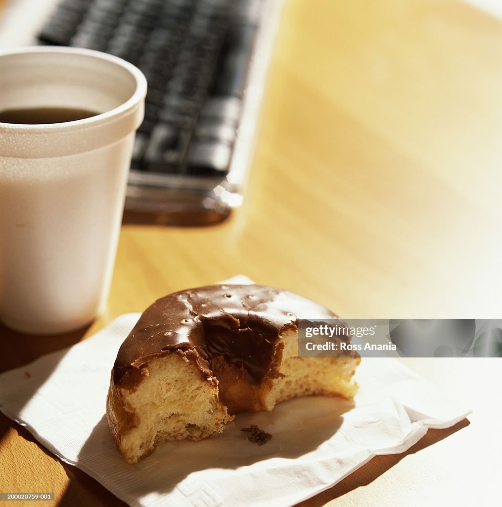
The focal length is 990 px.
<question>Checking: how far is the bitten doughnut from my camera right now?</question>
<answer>34.1 cm</answer>
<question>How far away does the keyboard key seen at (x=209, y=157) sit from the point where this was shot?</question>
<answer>45.5 cm</answer>
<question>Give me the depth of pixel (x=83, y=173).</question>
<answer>35.3 cm</answer>
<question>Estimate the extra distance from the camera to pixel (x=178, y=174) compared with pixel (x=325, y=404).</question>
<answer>9.8 cm</answer>
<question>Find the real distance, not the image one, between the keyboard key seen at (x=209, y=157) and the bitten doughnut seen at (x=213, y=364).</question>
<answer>14.1 cm</answer>
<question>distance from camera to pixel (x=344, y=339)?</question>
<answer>35.2 cm</answer>
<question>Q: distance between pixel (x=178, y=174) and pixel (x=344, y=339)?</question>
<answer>13.8 cm</answer>
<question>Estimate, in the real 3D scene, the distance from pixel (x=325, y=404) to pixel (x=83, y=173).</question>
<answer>12.0 cm</answer>
